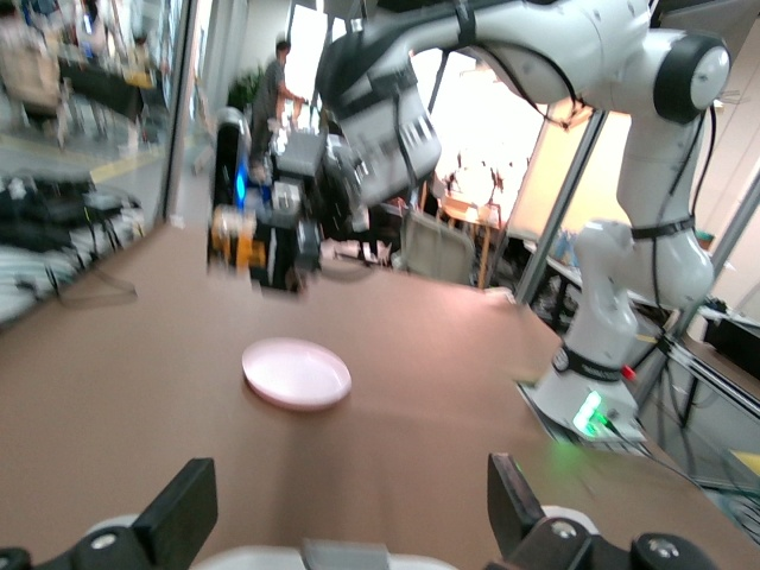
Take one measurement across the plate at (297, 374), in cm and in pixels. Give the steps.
Real span: about 18.3 cm
Opposite edges: (245, 374), (349, 374)
Span in the image = 349 - 245 = 104 px
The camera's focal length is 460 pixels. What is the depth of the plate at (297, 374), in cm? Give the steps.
Depth = focal length * real span / span in the image = 460 * 18.3 / 104 = 80.9 cm
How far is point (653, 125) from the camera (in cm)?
62.9
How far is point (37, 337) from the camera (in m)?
0.716
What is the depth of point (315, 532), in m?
0.532
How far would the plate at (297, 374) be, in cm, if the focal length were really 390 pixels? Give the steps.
Depth = focal length * real span / span in the image = 390 * 18.3 / 104 = 68.6 cm
